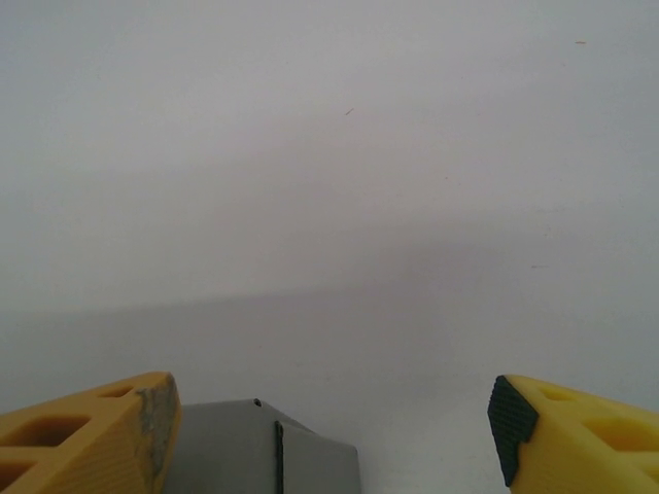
**Could you estimate how far the spot at 566,72 is from the camera?**
I'd say 25.2 centimeters.

**Estimate the distance from the camera to the spot at 12,277.**
Around 28.7 centimeters.

**Compare the depth of the spot at 343,28 and the spot at 343,198; which is closer to the camera?**
I'd say the spot at 343,198.

**Which object lies further away from the lens, the spot at 258,168 or the spot at 571,135?**
The spot at 258,168 is deeper.

